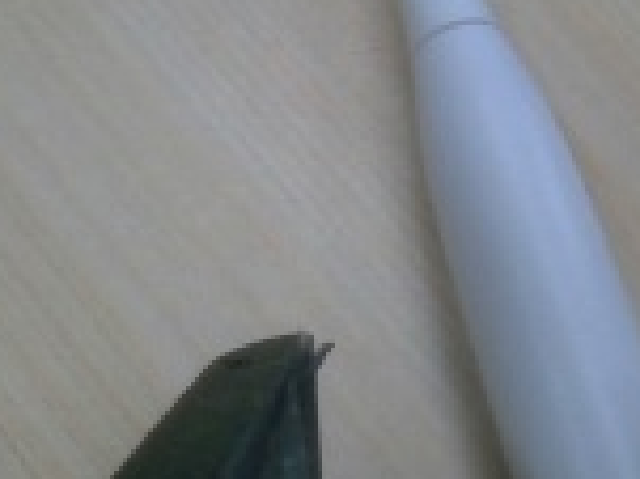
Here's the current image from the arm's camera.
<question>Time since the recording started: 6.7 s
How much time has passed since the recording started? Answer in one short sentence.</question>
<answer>6.7 s have passed since the recording started.</answer>
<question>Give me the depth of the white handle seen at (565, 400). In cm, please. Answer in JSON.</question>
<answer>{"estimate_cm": 12.9}</answer>
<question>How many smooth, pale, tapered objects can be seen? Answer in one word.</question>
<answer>One</answer>
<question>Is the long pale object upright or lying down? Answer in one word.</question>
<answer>Lying</answer>
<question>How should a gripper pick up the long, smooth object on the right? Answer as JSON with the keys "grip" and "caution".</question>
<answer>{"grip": "close the jaws across its narrow width", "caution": "hold it firmly, as the smooth rounded surface may slip or roll"}</answer>
